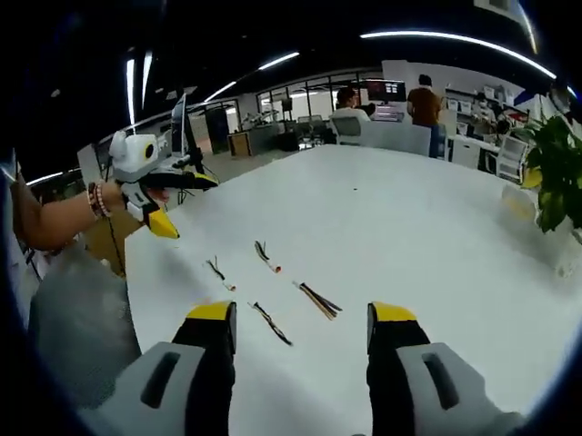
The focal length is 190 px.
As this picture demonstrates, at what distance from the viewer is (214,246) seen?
0.367 metres

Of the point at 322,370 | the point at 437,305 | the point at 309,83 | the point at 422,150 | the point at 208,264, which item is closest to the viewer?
the point at 322,370

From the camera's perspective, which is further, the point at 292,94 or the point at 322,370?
the point at 292,94

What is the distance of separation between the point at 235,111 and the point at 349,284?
21.151ft

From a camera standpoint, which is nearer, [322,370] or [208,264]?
[322,370]

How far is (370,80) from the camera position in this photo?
2.449 m

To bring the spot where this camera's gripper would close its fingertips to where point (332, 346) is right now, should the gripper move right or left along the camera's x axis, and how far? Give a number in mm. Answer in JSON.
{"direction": "right", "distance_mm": 28}

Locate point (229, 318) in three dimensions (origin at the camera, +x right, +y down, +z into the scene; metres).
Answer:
(-0.034, 0.049, 0.085)

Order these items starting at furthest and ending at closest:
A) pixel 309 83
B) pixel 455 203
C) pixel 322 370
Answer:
pixel 309 83 → pixel 455 203 → pixel 322 370

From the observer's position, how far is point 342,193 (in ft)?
1.633

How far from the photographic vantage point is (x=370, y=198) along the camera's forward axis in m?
0.456

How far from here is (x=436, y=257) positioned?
25.5cm

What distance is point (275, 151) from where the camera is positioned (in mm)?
4791

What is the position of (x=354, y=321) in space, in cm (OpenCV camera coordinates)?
(6.8, 11.8, 20.0)

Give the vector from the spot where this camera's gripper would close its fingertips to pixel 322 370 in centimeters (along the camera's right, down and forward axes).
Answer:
(1.5, 9.8, 2.7)

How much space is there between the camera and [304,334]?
195mm

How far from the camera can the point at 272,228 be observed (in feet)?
1.308

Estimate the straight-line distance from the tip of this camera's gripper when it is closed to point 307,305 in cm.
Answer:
11.5

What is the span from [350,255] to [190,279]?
10.93 inches

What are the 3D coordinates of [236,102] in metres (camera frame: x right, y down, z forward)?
(-1.928, -3.863, 5.083)

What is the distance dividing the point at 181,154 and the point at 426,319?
2.653 feet

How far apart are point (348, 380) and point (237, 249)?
0.289m

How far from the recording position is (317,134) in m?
4.900

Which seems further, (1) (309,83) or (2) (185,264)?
(1) (309,83)

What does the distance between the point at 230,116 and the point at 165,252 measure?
614.4 cm

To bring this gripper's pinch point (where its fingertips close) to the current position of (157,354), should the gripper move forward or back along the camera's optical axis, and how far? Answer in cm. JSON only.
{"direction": "back", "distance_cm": 8.1}

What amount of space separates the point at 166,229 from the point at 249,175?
2.001ft
